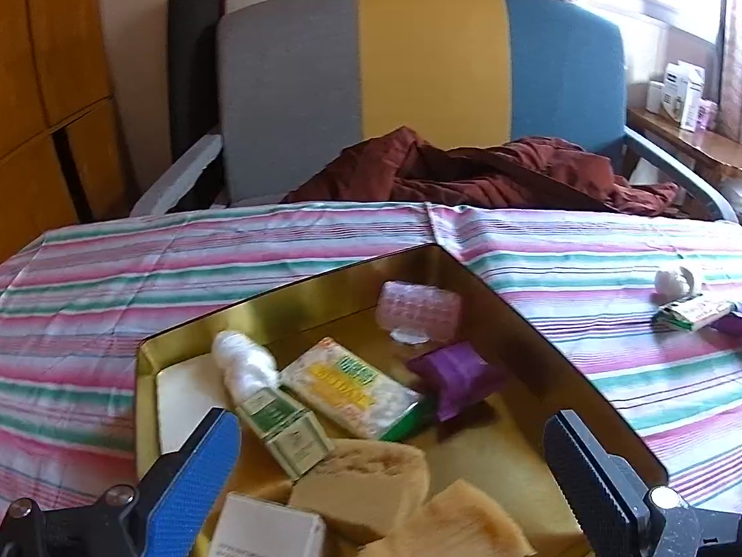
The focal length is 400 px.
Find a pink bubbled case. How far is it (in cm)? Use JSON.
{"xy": [419, 308], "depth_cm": 32.1}
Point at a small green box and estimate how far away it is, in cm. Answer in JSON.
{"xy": [283, 432], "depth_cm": 20.9}
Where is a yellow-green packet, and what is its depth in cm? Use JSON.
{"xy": [351, 396], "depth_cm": 26.9}
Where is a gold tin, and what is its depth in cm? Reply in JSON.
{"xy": [516, 349], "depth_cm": 29.3}
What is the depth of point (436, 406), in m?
0.28
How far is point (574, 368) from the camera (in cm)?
23.9
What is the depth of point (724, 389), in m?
0.28
